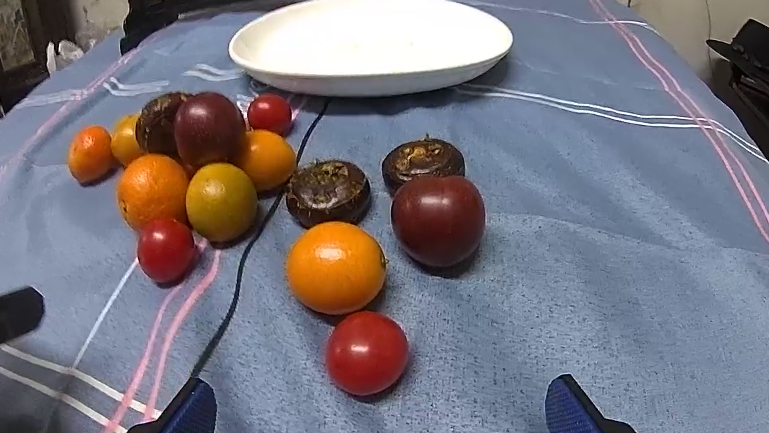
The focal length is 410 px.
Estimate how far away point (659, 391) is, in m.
0.14
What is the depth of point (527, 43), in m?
0.39
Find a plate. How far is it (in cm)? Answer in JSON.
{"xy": [372, 43], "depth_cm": 36.9}
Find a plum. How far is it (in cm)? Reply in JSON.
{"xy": [437, 220], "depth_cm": 16.5}
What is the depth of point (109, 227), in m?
0.21
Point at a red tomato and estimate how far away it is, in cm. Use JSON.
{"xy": [366, 352], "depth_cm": 13.7}
